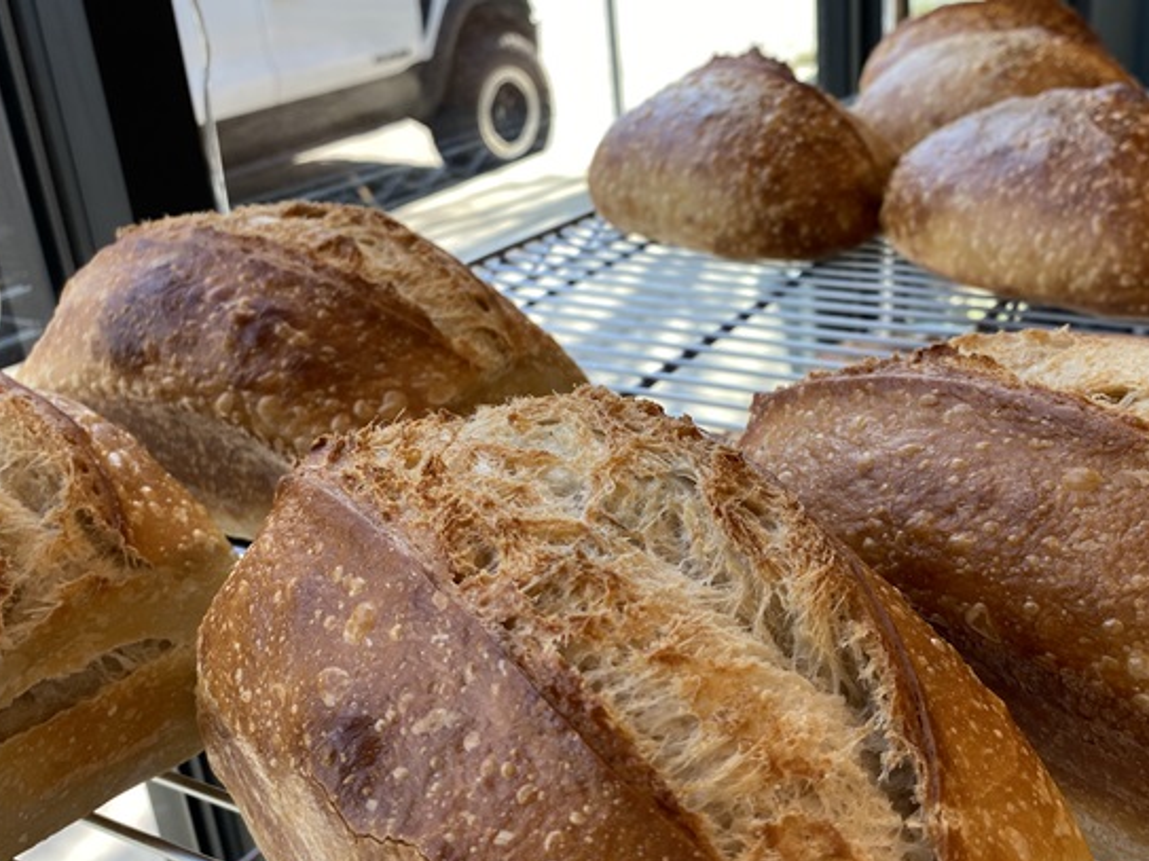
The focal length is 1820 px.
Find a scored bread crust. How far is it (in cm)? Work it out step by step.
Pixel: (278, 339)
Endpoints: (32, 352), (557, 343)
Size in pixels = √((557 - 32)² + (352 - 343)²) = 525 px
Physical size ≈ 21.7 cm
Depth = focal length · physical size / size in pixels = 1820 · 21.7 / 525 = 75.2 cm
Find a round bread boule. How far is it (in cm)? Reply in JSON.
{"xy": [1095, 208], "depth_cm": 92.8}
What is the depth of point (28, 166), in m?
0.86
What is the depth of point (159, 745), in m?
0.66
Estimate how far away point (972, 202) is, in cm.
96.6
